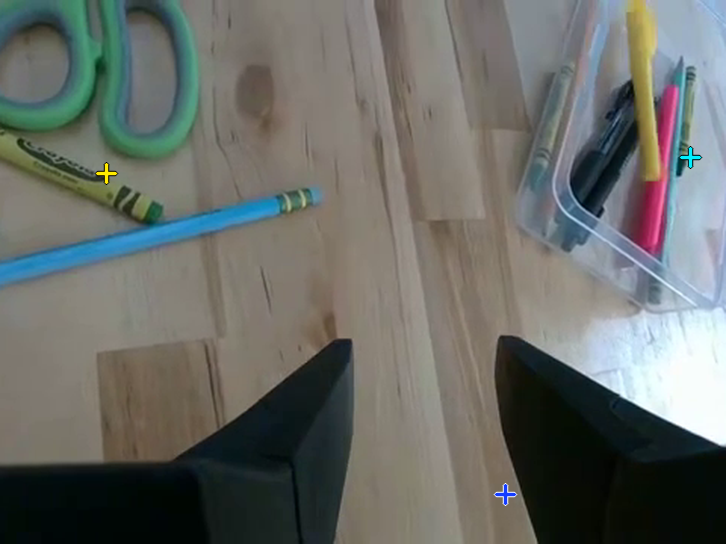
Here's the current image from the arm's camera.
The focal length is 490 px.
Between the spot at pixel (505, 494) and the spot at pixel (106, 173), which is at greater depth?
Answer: the spot at pixel (505, 494)
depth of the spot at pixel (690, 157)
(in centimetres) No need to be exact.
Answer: 33 centimeters
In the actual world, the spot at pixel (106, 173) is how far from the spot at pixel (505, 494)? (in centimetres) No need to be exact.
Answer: 22 centimeters
